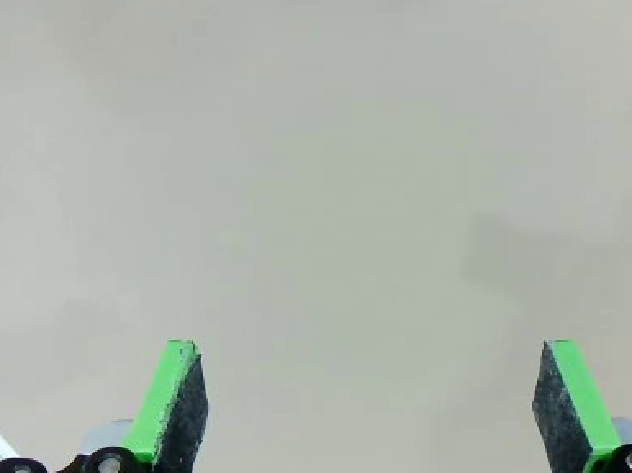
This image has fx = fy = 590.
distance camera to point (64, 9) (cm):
34.9
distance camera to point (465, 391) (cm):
34.1
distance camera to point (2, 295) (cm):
37.1
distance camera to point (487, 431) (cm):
34.1
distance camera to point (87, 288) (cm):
36.3
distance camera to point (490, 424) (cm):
34.0
